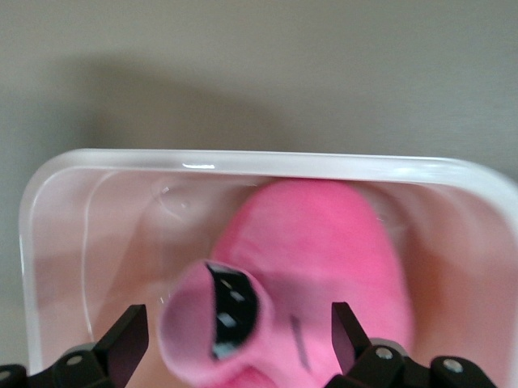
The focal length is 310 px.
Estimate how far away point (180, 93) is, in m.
0.34
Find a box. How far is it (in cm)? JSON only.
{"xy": [114, 221], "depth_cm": 30.0}
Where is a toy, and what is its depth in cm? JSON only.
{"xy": [306, 246], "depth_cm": 20.4}
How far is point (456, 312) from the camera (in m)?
0.24
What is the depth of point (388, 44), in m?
0.28
